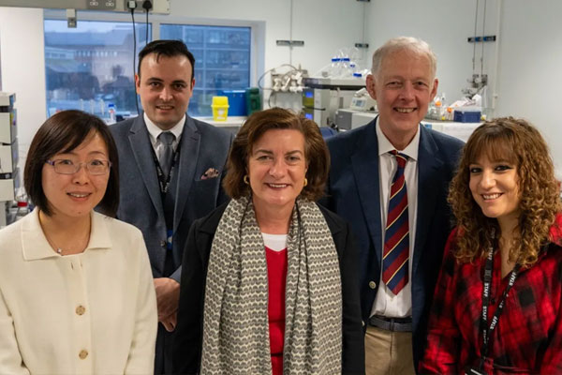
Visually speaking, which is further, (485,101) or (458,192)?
(485,101)

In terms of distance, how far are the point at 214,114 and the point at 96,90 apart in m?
1.31

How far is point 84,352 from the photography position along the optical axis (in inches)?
53.6

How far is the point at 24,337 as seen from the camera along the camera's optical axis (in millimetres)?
1324

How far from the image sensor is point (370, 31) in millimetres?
6434

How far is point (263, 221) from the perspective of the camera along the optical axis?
1.63m

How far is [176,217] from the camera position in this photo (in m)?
1.83

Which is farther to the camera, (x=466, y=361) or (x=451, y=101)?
(x=451, y=101)

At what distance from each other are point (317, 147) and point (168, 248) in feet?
1.99

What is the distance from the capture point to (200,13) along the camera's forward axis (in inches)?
230

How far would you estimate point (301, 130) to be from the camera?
157cm

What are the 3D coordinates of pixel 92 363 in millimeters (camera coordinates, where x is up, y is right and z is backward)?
(-421, -452, -1382)

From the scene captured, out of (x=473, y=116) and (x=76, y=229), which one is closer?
(x=76, y=229)

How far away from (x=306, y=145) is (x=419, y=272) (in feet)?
1.72

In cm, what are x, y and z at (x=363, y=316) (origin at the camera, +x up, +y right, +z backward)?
(-40, 25, -177)

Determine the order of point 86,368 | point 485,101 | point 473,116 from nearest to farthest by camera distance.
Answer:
point 86,368 < point 473,116 < point 485,101

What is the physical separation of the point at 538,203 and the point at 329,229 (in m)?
0.56

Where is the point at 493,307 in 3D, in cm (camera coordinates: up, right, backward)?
(-32, 57, -154)

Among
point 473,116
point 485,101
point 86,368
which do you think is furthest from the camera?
point 485,101

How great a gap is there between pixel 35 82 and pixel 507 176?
4.69 metres

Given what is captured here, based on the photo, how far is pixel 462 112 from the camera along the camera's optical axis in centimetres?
337

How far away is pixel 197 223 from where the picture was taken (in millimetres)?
1625

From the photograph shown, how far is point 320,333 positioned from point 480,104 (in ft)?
10.3
